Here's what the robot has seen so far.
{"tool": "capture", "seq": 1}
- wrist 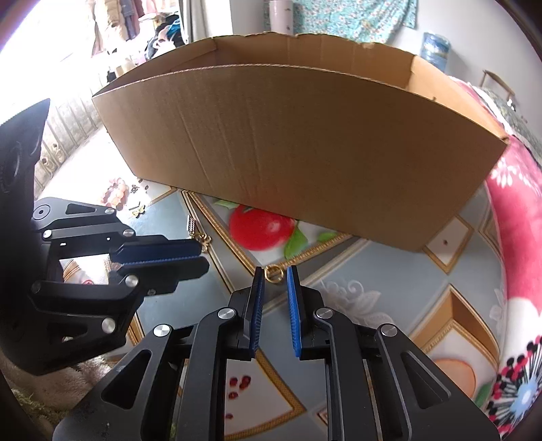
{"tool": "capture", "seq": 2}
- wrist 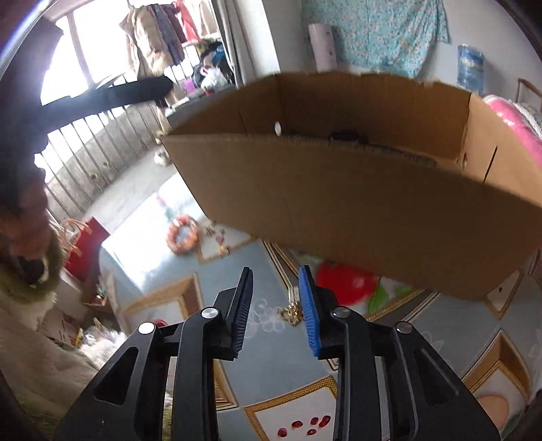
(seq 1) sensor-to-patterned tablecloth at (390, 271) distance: 5.1 inches
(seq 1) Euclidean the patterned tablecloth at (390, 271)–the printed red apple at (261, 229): 3.9 inches
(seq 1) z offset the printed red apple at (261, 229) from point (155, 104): 2.3 inches
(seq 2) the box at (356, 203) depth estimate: 3.9 inches
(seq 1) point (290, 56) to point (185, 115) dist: 8.6 inches
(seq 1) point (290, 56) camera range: 8.7 inches
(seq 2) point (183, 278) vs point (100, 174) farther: point (100, 174)
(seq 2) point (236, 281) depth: 7.2 inches
